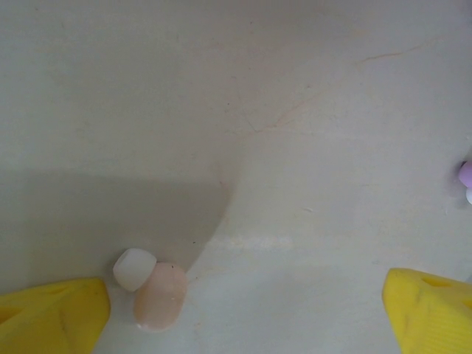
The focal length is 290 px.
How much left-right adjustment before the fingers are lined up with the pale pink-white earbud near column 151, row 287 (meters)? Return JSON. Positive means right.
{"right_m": -0.028}
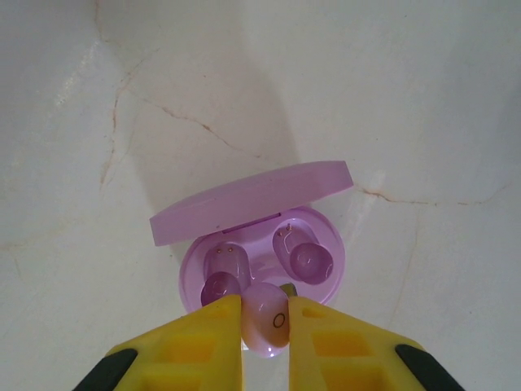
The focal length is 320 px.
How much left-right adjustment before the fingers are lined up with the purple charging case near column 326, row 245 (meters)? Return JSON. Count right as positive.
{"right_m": 0.022}
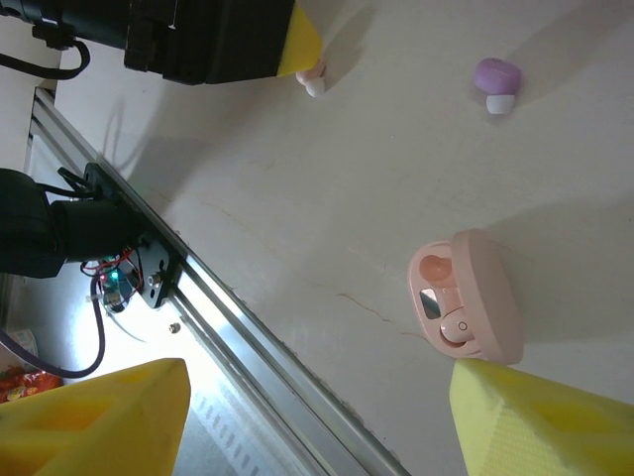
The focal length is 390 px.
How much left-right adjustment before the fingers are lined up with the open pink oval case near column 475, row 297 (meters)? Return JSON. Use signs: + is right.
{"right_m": 0.061}
